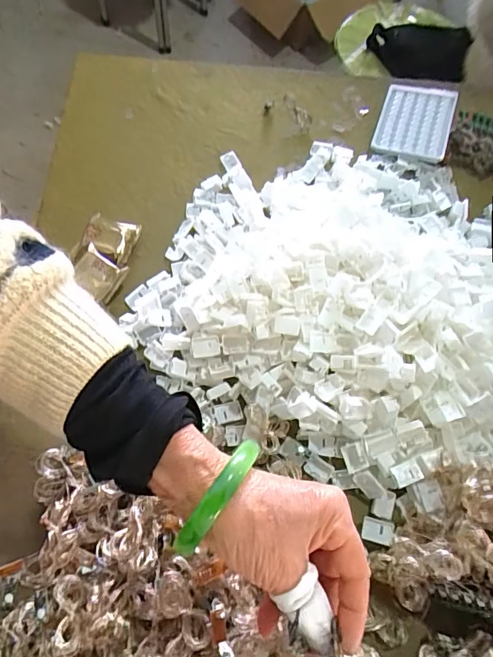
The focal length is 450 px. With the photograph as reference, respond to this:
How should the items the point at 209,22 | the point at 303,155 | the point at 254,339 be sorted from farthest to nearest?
the point at 209,22
the point at 303,155
the point at 254,339

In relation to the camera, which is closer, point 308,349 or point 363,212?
point 308,349

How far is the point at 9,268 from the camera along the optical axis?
0.799 ft

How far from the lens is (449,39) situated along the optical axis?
1053 millimetres

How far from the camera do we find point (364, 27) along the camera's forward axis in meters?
1.114

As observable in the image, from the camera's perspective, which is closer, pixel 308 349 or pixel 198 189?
pixel 308 349

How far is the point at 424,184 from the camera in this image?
1.913 feet

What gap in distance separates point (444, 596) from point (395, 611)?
0.051 meters

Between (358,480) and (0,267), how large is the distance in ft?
1.157

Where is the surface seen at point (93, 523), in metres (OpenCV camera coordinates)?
(-0.128, 0.163, 0.375)

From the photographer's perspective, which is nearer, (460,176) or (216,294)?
(216,294)

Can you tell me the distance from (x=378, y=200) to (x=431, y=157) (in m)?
0.143

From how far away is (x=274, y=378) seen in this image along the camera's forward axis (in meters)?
0.446

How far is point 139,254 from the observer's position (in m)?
0.528

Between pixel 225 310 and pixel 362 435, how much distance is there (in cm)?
18.3

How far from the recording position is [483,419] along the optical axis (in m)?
0.423

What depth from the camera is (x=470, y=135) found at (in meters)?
0.589

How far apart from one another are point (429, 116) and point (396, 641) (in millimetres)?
627

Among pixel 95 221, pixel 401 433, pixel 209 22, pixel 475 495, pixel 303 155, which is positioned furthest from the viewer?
pixel 209 22

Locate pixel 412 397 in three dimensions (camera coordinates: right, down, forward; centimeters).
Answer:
(15.8, 6.6, 42.6)

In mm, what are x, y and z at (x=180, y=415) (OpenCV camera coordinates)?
(-37, 49, 253)

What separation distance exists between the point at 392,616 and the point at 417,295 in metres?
0.293

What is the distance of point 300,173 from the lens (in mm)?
574
